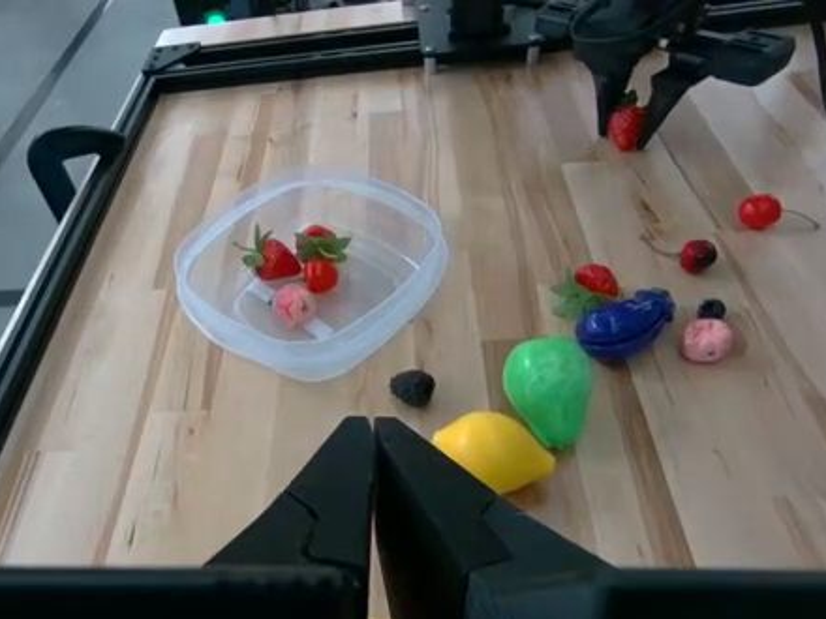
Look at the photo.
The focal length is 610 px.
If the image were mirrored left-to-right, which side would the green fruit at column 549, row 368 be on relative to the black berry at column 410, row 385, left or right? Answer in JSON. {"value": "left"}
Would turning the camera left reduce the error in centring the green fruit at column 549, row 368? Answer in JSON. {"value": "no"}
